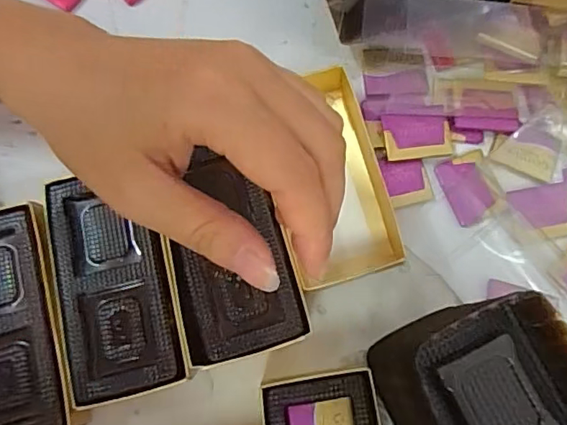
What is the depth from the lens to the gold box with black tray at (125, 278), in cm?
28.0
